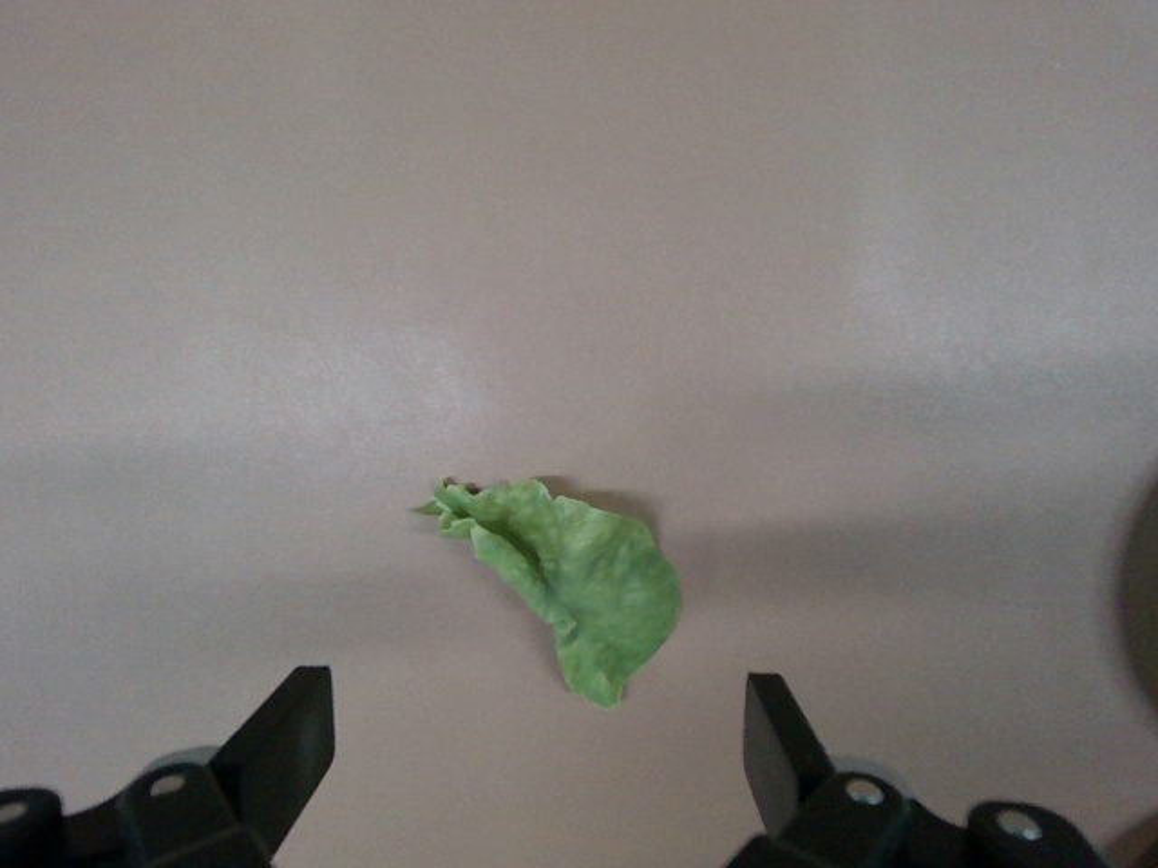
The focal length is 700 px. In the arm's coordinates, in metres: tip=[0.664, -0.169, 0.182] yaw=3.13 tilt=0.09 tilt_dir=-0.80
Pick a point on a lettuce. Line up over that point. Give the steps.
Lettuce: pixel (572, 577)
Spot straight below the gripper: (583, 570)
Gap right in the picture ≈ -0.005 m
Gap up in the picture ≈ -0.003 m
Picture right, in the arm's axes = (cos(yaw), sin(yaw)) = (cos(3.13), sin(3.13)) = (-1.000, 0.012)
Picture up, in the arm's axes = (-sin(yaw), cos(yaw)) = (-0.012, -1.000)
Move = gap right · picture right + gap up · picture up = -0.005 · (-1.000, 0.012) + (-0.003) · (-0.012, -1.000) = (0.005, 0.003) m
Target = tip + move = (0.664, -0.169) + (0.005, 0.003) = (0.669, -0.166) m
Length of the move = √(0.005² + 0.003²) = 0.006 m
Lined up before the move (within 0.02 m)? 0.006 < 0.02, so yes
